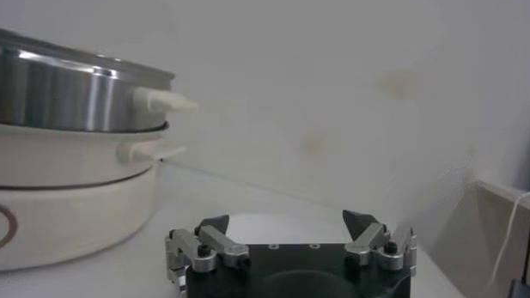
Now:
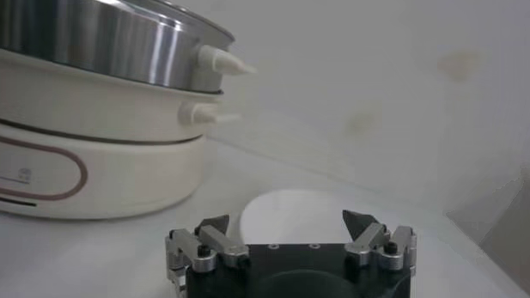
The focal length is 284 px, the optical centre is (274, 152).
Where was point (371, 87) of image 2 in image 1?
[322, 109]
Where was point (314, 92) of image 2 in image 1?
[270, 115]
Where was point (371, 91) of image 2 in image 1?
[322, 113]
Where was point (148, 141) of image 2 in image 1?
[88, 184]
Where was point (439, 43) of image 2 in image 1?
[380, 67]
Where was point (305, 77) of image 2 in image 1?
[260, 102]
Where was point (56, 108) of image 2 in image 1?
out of view
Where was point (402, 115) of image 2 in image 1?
[352, 134]
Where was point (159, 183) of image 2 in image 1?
[102, 223]
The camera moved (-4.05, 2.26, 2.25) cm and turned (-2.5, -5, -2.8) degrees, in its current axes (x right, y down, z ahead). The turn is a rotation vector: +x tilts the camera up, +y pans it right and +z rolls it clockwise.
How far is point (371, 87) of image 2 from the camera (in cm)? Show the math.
Same point in image 1: (322, 109)
Lens distortion: small
Without the rotation = (322, 109) rotated by (2.5, 5, 2.8) degrees = (351, 98)
Disparity in x = 351 - 371 = -20 px
Pixels from centre = 351 - 274 = 77 px
Depth = (focal length · move right - pixels from centre · move ahead) / disparity = (284 · (-4.05) - 77 · 2.25) / (-20) = (-1150.2 - 173.25) / (-20) = -1323.45 / (-20) = 66.2 cm
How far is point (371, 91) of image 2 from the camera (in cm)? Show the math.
Same point in image 1: (322, 113)
Lens distortion: small
Without the rotation = (322, 113) rotated by (2.5, 5, 2.8) degrees = (351, 102)
Disparity in x = 351 - 371 = -20 px
Pixels from centre = 351 - 274 = 77 px
Depth = (focal length · move right - pixels from centre · move ahead) / disparity = (284 · (-4.05) - 77 · 2.25) / (-20) = (-1150.2 - 173.25) / (-20) = -1323.45 / (-20) = 66.2 cm
